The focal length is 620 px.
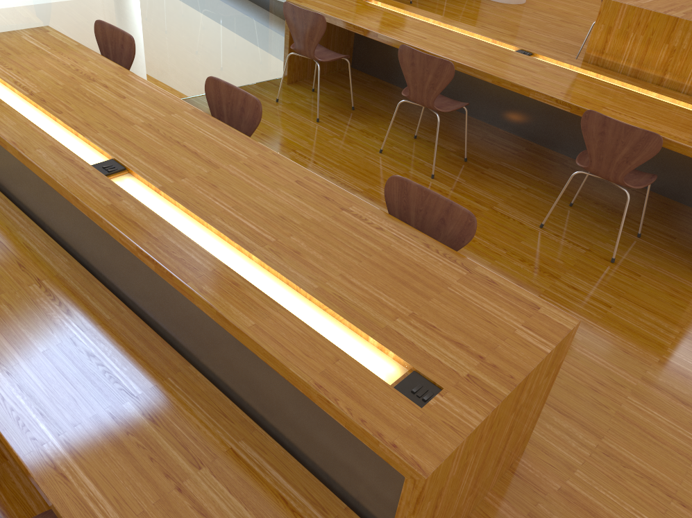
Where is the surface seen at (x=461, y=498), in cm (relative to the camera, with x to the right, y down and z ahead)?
(32, 66, 170)

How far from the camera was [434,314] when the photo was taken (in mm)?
1741

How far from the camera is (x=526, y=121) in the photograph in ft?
13.9

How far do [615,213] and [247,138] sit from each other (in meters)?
2.24

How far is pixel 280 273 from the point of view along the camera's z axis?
5.98 feet

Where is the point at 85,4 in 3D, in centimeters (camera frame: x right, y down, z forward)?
(-148, -145, 351)

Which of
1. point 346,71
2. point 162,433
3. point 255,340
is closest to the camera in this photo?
point 255,340

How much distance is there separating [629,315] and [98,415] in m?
2.27

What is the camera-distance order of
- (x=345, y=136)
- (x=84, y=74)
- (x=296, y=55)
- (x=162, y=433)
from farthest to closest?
1. (x=296, y=55)
2. (x=345, y=136)
3. (x=84, y=74)
4. (x=162, y=433)

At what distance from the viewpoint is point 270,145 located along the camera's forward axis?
382cm

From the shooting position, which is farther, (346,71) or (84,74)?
(346,71)

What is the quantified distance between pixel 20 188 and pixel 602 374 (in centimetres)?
244

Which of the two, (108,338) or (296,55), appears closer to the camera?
(108,338)

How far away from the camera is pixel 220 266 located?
1.82 metres

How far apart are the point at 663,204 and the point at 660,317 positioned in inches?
46.1

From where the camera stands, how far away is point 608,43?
3730 mm

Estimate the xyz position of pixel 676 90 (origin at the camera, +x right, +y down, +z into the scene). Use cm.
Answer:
(192, -98, 358)

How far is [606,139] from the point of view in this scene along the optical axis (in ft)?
9.59

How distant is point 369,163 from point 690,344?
1.97 metres

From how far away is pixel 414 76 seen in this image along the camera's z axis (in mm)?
3502

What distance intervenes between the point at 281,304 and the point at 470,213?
0.72 meters

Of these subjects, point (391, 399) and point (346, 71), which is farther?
point (346, 71)

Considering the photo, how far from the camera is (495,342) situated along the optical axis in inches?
65.8
